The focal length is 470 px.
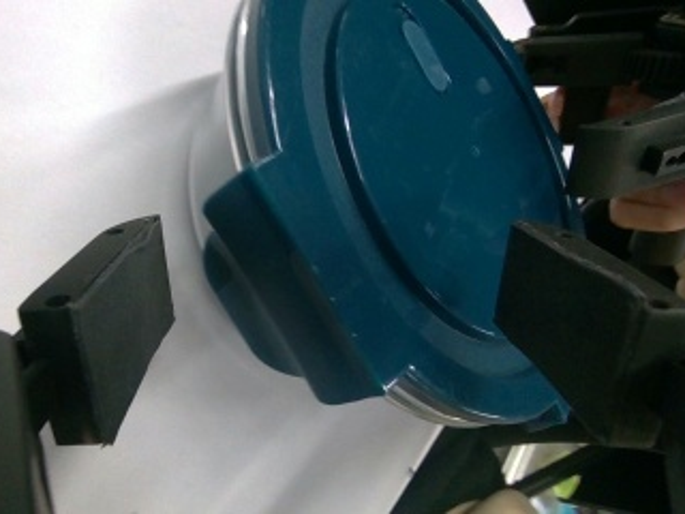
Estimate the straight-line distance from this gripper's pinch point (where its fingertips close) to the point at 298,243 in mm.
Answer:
22

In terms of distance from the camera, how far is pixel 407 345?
9.6cm

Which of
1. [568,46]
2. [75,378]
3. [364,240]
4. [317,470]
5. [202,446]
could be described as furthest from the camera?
[568,46]

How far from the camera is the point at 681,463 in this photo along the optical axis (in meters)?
0.068

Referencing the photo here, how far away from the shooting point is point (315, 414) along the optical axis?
0.163 metres

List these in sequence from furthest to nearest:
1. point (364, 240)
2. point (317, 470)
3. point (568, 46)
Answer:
point (568, 46) > point (317, 470) > point (364, 240)

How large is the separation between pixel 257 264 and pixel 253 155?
2.2cm

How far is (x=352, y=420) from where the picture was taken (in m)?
0.174

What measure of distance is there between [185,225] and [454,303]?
8.7cm

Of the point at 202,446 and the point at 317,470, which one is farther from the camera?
the point at 317,470

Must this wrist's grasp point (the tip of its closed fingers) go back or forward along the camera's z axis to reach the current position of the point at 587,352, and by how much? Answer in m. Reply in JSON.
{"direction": "back", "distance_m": 0.028}

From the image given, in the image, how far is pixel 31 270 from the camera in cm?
11.2

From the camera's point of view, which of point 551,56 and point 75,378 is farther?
point 551,56

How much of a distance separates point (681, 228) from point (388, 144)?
0.536 ft

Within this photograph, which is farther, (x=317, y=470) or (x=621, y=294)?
(x=317, y=470)

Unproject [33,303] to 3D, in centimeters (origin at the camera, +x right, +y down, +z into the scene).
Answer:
(-4.8, 0.7, 6.8)

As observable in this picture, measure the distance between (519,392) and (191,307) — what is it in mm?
94

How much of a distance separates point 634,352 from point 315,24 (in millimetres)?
91

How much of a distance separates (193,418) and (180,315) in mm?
30

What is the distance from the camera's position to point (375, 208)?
10.2 centimetres

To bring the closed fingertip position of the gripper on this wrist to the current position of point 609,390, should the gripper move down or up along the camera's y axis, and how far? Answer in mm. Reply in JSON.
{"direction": "down", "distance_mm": 25}

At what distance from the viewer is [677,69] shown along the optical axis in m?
0.193

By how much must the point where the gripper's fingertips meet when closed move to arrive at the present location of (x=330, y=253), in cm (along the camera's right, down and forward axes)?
(0.2, 0.4, -1.7)

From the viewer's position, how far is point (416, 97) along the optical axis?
5.02 inches

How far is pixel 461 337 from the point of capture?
0.115 m

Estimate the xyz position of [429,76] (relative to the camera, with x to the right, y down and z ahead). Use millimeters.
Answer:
(24, -52, 135)

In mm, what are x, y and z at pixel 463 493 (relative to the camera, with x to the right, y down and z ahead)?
(95, 189, 378)
